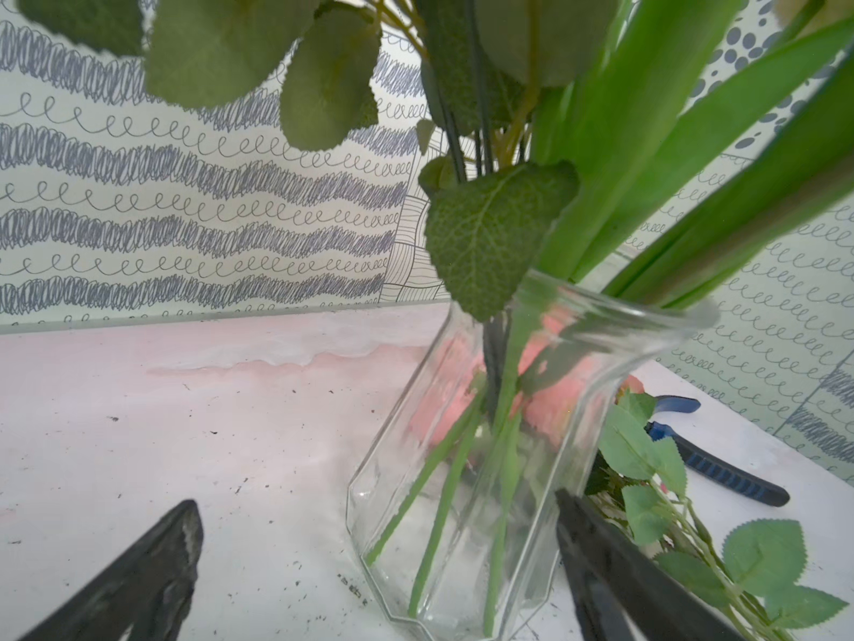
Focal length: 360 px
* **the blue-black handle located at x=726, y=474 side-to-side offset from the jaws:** right 30.7cm
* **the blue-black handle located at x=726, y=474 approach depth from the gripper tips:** 16.3cm
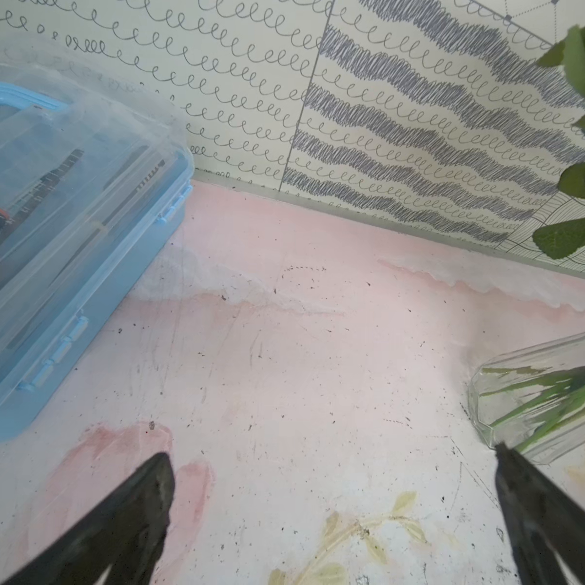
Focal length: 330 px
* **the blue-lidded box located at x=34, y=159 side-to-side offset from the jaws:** left 22.1cm
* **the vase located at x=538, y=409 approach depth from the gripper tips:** 17.5cm
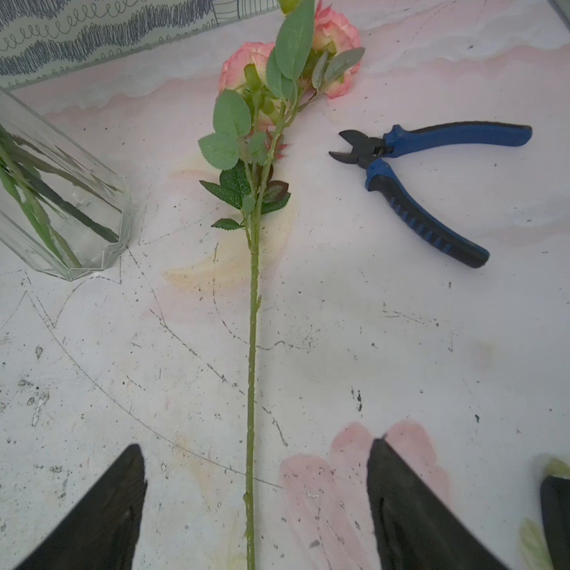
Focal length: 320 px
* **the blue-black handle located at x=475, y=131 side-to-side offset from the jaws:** right 18.3cm
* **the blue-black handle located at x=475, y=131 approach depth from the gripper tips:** 22.5cm
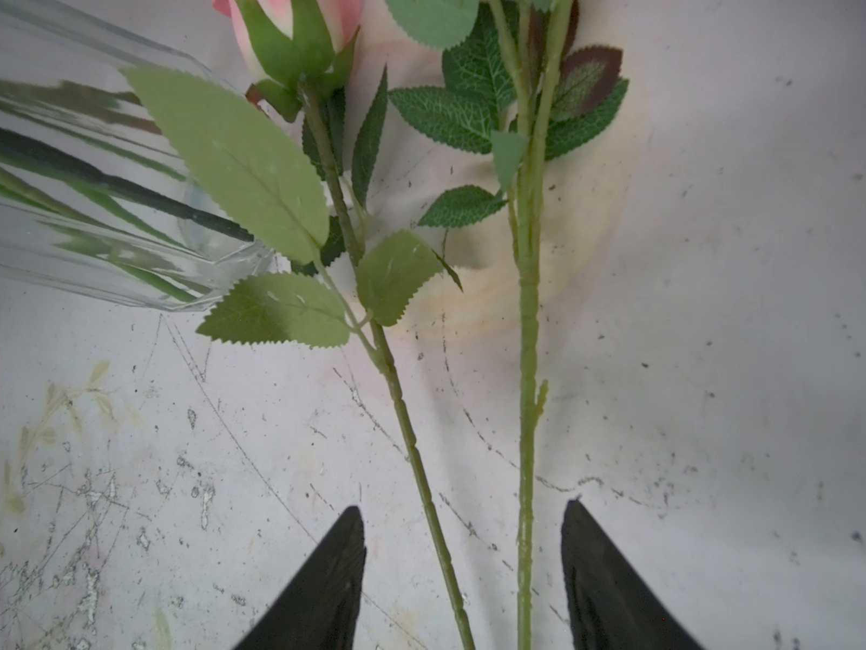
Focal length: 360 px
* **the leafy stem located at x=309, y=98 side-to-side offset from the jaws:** left 6.2cm
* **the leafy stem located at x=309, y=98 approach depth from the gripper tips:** 10.6cm
